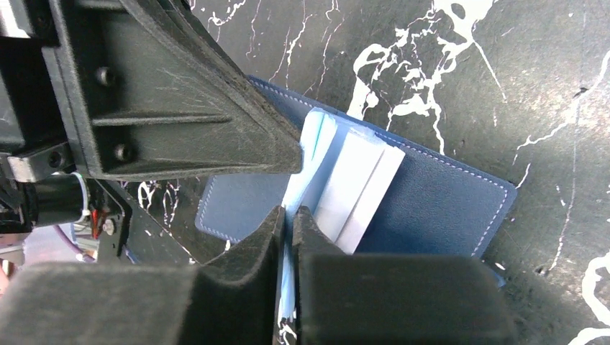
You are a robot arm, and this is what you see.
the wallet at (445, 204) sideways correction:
3.0 inches right
